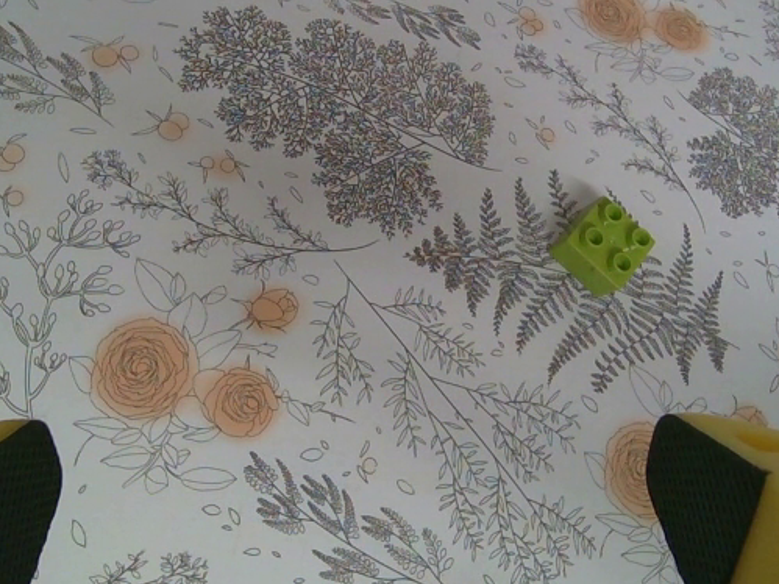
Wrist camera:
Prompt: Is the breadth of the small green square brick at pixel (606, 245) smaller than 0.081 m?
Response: yep

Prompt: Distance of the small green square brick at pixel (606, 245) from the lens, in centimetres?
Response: approximately 26.8 cm

